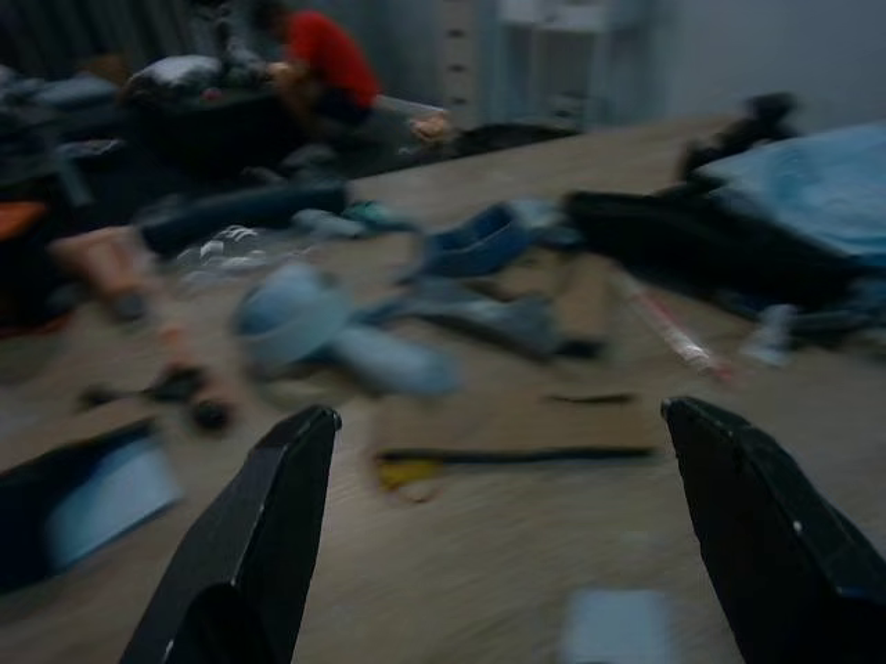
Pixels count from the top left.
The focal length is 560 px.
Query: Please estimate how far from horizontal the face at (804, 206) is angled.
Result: About 17 degrees
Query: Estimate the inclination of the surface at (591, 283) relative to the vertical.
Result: About 88 degrees
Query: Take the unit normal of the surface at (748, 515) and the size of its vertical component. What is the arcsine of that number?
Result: About 6 degrees
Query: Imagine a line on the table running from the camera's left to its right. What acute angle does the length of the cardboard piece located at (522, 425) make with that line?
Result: About 1 degree
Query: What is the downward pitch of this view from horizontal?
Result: About 36 degrees
